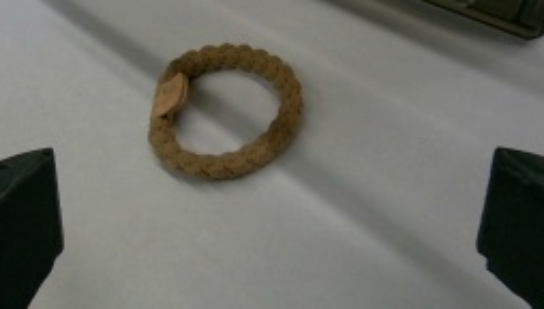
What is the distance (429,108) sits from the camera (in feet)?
0.51

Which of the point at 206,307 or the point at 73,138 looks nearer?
the point at 206,307

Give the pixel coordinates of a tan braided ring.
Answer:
(225,110)

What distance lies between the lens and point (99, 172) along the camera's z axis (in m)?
0.16

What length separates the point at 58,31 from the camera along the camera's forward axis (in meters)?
0.20

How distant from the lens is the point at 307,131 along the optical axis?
0.16 meters

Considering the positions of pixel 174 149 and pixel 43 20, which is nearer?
pixel 174 149

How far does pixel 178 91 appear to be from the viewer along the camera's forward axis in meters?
0.16

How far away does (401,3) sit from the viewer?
0.18m

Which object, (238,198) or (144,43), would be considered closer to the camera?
(238,198)

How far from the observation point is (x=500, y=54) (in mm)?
164

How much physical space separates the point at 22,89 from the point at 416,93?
156 millimetres

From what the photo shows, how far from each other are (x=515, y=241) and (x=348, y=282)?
2.01 inches

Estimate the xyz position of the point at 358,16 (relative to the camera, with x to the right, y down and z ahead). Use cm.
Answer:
(3.3, -5.4, 18.3)

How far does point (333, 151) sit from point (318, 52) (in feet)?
0.14

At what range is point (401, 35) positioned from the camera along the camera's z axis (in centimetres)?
17.5

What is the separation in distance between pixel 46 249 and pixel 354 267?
81 millimetres

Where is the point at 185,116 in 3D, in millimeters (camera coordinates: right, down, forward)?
(-32, -14, 166)
